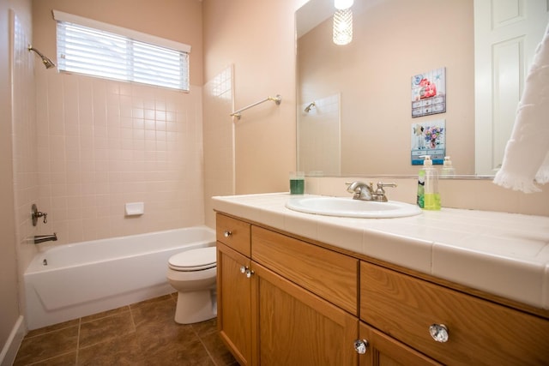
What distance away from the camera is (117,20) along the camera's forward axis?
92.4 inches

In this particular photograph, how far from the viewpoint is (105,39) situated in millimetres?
2322

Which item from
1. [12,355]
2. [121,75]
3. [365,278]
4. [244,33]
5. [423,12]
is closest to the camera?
[365,278]

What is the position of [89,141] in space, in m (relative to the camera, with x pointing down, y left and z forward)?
(-0.38, 1.70, 2.27)

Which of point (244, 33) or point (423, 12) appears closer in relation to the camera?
point (423, 12)

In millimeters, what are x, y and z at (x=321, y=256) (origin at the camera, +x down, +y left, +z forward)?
(208, -132, 696)

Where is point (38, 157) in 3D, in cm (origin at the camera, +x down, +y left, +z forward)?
(-21, 197, 206)

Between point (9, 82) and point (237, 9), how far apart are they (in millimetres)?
1673

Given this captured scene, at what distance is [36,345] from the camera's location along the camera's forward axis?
146 cm

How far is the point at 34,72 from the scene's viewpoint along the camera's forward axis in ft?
6.65

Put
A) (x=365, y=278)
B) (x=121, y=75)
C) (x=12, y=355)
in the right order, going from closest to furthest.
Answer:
(x=365, y=278) → (x=12, y=355) → (x=121, y=75)

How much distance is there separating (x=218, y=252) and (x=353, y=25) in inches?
54.0

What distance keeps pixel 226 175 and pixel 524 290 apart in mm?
2201

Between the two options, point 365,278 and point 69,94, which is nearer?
point 365,278

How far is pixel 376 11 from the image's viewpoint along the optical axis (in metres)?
1.17

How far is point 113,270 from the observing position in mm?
1866

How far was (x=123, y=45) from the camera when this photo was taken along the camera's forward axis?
2.41m

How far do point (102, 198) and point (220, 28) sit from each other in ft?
6.50

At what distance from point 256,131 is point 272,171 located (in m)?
0.37

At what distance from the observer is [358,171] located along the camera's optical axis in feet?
4.06

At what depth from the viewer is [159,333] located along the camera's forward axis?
156 centimetres

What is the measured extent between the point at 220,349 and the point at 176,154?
1960 millimetres

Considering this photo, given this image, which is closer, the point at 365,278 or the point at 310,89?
the point at 365,278
